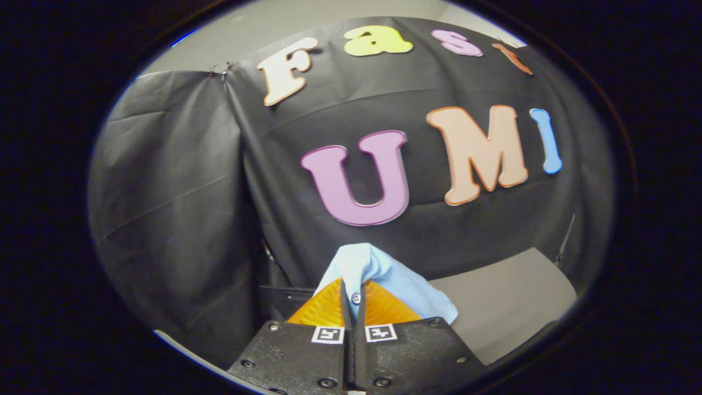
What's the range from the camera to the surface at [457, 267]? 53.8 centimeters
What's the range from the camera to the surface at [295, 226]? 60.7 centimeters
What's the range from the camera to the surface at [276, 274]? 59.9 centimeters
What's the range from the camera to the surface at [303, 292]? 39.1 centimeters
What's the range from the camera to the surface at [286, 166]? 54.8 centimeters
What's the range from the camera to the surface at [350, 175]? 50.6 centimeters
